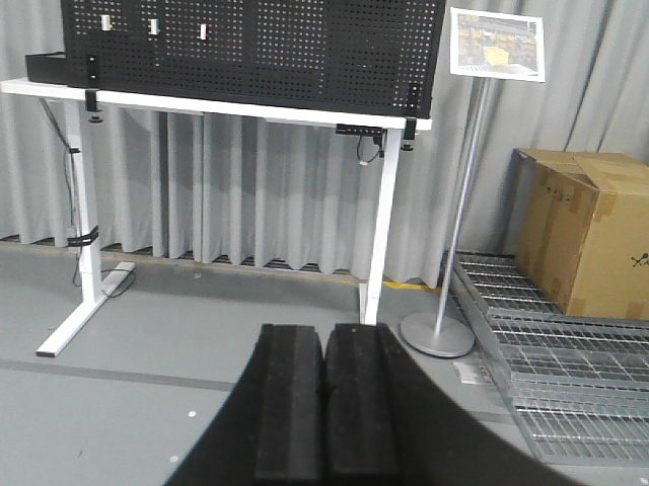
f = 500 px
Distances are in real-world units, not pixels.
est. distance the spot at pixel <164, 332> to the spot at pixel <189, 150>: 0.8 meters
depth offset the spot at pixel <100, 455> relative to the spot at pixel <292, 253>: -1.0 meters
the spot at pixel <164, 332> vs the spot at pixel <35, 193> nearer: The spot at pixel <164, 332>
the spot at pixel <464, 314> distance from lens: 2.0 meters
